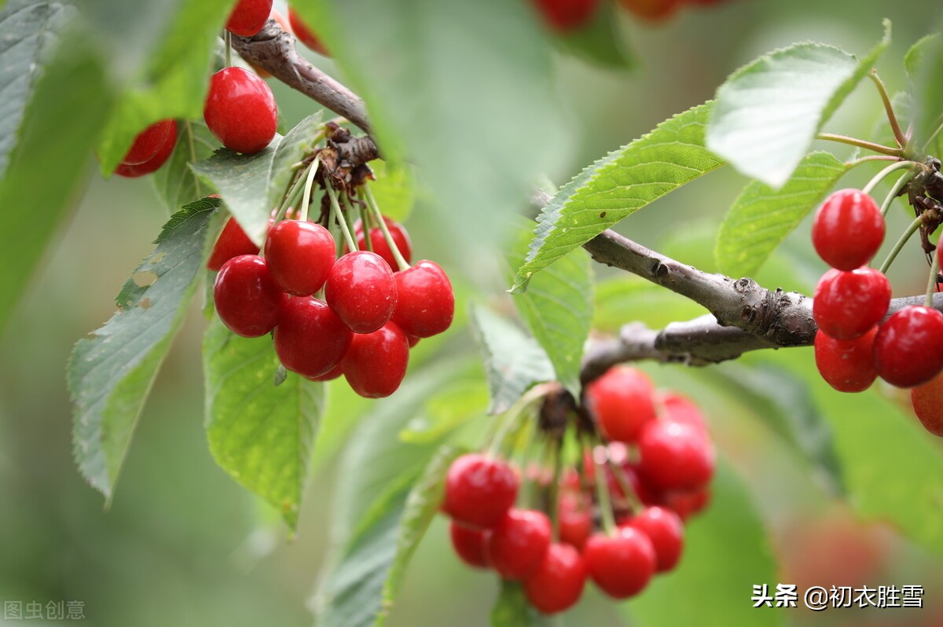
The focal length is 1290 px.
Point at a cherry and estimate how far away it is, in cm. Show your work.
Position in the image: (240, 110)
Edges: (223, 67), (258, 151)
Size in the image = √((258 - 223)² + (151 - 67)²) = 91 px
Real size ≈ 1.8 cm
Distance from the camera = focal length · real size / size in the image = 1290 · 1.8 / 91 = 25.5 cm
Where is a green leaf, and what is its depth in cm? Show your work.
Position in the image: (133, 346)
Edges: (82, 473), (203, 199)
Size in the image = √((203 - 82)² + (473 - 199)²) = 300 px
Real size ≈ 5.6 cm
Distance from the camera = focal length · real size / size in the image = 1290 · 5.6 / 300 = 24.1 cm
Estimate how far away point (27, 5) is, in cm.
24.2
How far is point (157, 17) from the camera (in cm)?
17.7
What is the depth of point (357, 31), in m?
0.185
